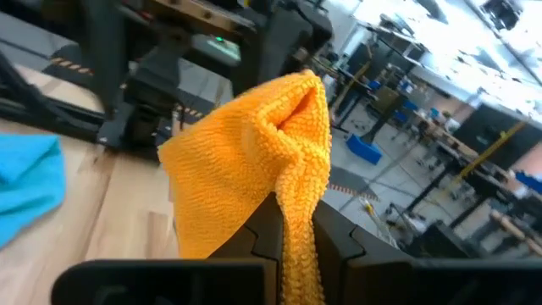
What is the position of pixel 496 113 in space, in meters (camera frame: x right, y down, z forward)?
(2.083, -0.369, 2.502)

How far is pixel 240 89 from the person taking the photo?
0.609 ft

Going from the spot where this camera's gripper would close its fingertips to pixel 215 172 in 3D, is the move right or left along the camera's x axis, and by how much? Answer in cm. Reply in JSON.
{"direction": "left", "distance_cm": 3.5}

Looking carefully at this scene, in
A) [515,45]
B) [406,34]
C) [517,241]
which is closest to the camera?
[517,241]

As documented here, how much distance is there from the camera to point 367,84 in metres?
4.90

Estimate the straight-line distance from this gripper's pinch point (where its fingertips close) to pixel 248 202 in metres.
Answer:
0.02

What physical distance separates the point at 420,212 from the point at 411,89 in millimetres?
2540

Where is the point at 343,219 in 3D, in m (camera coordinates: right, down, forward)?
(0.021, 0.019, 0.080)

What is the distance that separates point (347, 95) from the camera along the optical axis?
16.382ft

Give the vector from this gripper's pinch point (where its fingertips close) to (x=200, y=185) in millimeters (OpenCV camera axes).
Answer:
(-43, -4, 24)

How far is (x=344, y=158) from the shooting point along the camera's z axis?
4121 mm

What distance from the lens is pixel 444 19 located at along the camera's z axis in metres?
4.48

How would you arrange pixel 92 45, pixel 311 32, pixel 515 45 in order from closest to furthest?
pixel 92 45 → pixel 311 32 → pixel 515 45

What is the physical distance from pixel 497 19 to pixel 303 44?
5.27 metres

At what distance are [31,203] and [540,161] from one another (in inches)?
136.26

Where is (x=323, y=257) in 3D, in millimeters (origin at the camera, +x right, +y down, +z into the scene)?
(15, 29, 77)

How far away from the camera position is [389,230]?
2.96m

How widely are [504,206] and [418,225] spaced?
76.2 centimetres

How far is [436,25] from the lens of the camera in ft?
14.98

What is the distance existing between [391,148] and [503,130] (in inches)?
106.90

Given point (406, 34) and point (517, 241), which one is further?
point (406, 34)

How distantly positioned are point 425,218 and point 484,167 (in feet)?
3.26

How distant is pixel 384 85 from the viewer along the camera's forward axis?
15.983 ft

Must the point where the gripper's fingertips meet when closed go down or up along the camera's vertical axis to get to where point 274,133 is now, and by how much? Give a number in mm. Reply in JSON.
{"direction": "up", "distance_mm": 26}

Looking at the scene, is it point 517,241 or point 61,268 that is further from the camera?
point 517,241

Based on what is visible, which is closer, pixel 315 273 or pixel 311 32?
pixel 315 273

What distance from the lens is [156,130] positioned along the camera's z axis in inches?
20.49
